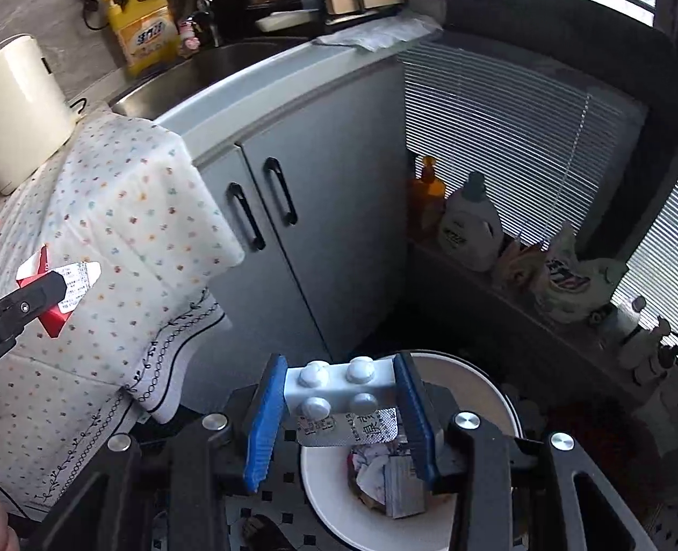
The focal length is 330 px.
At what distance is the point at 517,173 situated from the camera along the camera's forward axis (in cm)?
61.5

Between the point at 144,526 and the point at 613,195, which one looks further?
the point at 613,195

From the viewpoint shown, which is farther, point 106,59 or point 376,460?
point 106,59

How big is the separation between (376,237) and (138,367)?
540 mm

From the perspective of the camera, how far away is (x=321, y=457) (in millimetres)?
359

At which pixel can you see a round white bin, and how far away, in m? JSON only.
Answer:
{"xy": [332, 507], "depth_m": 0.314}

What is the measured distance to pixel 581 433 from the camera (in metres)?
0.632

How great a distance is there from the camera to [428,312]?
3.321 feet

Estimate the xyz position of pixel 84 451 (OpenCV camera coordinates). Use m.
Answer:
(-0.405, 0.281, 0.350)

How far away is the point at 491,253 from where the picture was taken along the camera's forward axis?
71.1 centimetres

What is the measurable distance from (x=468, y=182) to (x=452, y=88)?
20.7cm

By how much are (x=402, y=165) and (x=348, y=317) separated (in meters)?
0.408

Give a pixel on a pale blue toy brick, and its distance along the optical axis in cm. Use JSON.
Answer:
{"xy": [340, 384], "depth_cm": 11.3}

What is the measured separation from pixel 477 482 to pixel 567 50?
61.6 cm

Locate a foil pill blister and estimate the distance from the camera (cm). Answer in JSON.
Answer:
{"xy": [349, 429], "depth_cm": 12.4}

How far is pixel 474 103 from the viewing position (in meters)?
0.577

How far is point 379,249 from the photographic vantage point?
2.511 feet

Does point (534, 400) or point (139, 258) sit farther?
point (534, 400)

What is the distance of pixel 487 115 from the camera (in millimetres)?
576

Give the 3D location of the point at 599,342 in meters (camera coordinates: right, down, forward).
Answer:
(0.617, 0.159, 0.589)
